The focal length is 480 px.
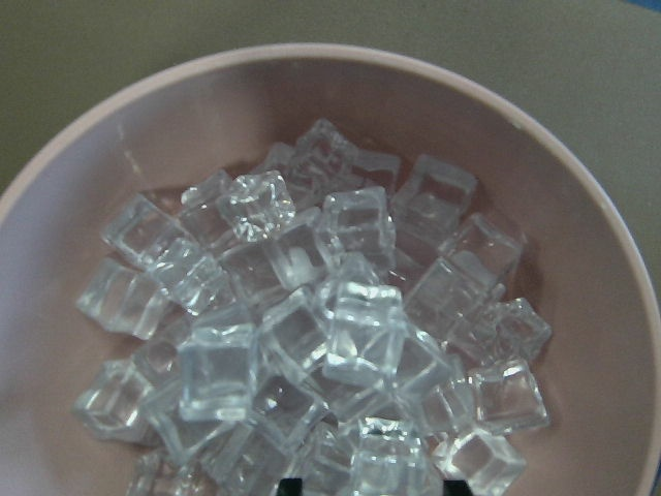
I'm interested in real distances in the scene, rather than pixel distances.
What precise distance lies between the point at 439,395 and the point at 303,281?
0.066 meters

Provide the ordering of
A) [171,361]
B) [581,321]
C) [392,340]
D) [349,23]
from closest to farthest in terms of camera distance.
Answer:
[392,340], [581,321], [171,361], [349,23]

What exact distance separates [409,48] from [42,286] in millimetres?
172

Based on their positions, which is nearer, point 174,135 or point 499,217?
point 174,135

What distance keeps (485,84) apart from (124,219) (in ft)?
0.531

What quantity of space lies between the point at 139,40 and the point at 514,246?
0.588 ft

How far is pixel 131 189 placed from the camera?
0.537 ft

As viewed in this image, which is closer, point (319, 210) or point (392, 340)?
point (392, 340)

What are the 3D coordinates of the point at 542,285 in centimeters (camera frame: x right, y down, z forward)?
(7.6, 1.4, 17.2)

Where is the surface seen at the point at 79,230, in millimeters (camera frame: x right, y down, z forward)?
(-82, -5, 155)

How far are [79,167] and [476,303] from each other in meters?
0.137

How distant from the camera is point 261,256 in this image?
0.170 meters

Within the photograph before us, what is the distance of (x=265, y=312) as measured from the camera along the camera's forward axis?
0.171m

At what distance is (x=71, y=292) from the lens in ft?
0.551

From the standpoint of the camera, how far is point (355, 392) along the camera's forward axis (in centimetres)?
16.9

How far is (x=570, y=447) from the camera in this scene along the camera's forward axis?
164 mm

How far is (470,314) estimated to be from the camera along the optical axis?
0.176 m

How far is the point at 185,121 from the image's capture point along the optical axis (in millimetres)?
141

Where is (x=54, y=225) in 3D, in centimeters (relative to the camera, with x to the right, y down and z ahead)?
(-8.3, -0.6, 14.3)

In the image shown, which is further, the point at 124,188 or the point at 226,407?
the point at 124,188

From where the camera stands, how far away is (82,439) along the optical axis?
0.176 metres

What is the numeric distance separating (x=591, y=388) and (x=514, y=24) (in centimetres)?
15.4

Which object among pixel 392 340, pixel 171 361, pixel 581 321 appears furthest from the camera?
pixel 171 361
